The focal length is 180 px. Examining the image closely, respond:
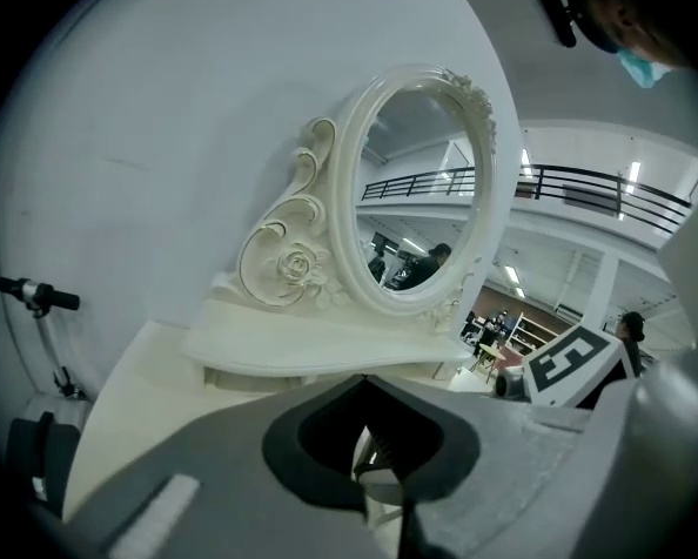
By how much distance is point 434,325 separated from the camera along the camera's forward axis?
1.761 feet

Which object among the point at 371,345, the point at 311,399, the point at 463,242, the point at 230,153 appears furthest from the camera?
the point at 463,242

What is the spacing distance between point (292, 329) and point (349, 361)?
105 millimetres

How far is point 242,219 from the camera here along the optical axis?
0.265m

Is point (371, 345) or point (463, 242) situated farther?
point (463, 242)

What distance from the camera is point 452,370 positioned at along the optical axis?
0.459 meters

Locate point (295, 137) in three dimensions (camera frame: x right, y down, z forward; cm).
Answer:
(-9.2, -23.6, 25.0)

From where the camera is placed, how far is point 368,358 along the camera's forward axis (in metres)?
0.278

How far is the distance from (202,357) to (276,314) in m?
0.152

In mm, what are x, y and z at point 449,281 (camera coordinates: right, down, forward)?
(302, 4, 489)

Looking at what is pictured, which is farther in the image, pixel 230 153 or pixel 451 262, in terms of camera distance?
pixel 451 262

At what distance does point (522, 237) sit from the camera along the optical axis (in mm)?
2091

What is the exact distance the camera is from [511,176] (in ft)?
1.933

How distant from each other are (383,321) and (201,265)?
15.39 inches

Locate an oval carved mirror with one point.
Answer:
[418,197]

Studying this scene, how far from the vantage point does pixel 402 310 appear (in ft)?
1.378

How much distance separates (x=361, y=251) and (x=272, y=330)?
0.200m

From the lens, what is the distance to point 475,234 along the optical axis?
0.494 metres
